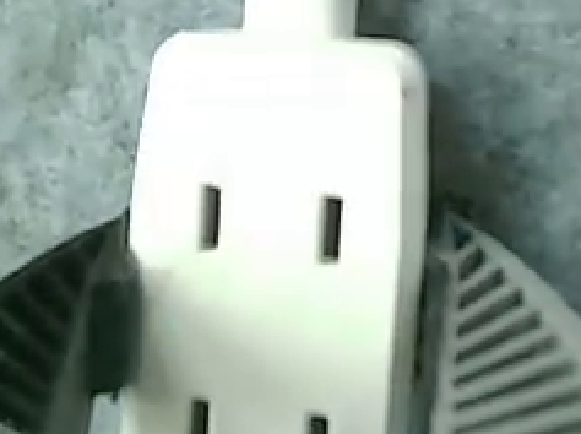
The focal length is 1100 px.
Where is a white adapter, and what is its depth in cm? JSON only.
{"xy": [278, 209], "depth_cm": 11.2}
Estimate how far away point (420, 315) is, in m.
0.111
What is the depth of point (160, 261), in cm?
11.6
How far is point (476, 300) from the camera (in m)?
0.108
